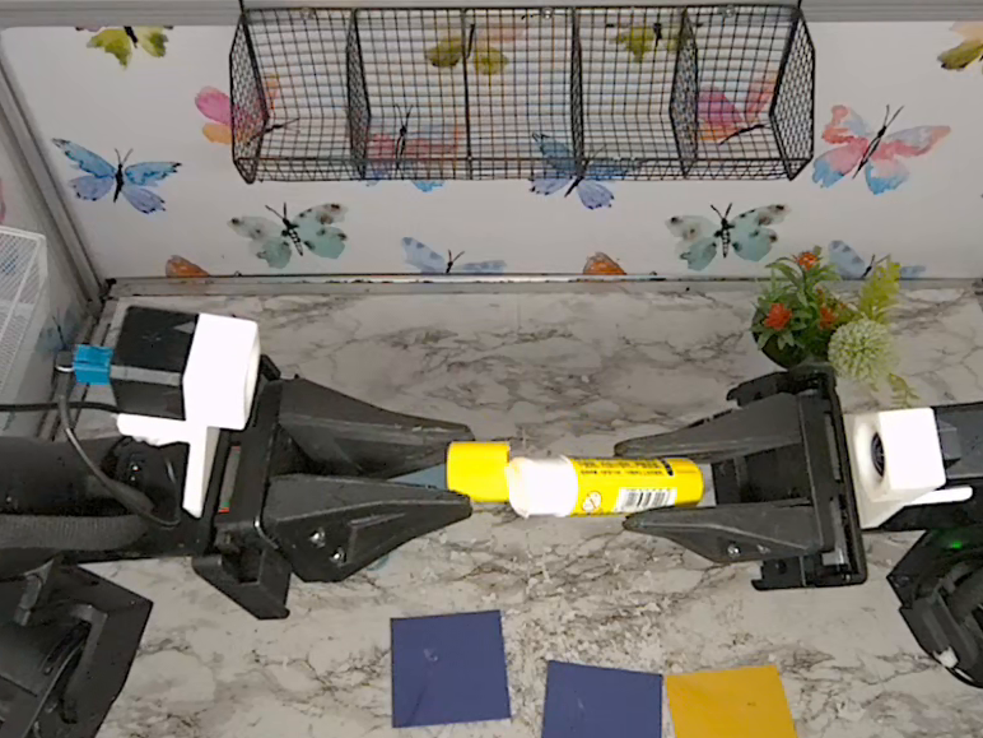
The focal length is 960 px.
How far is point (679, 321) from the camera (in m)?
1.220
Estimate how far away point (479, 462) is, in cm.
39.0
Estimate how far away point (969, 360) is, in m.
1.166
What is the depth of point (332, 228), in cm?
122.1
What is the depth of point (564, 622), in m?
0.950
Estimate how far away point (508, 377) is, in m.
1.145
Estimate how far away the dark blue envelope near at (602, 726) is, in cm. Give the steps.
Real size ≈ 11.4 cm
Opposite edges: (540, 720), (663, 731)
Apparent size = √((663 - 540)² + (731 - 720)²) = 123 px
Distance from the camera = focal length × real size / apparent size = 960 × 11.4 / 123 = 89.0 cm
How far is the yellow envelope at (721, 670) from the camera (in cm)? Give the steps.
Real size ≈ 10.7 cm
Opposite edges: (665, 673), (777, 667)
Apparent size = √((777 - 665)² + (673 - 667)²) = 112 px
Distance from the camera = focal length × real size / apparent size = 960 × 10.7 / 112 = 91.7 cm
